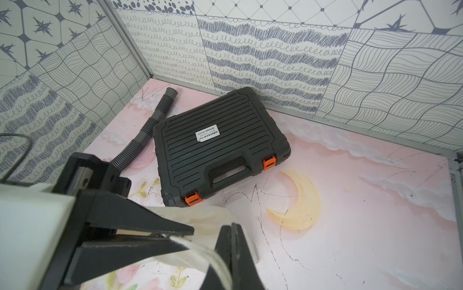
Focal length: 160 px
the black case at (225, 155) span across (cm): 36.1
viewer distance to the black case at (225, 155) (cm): 44.7
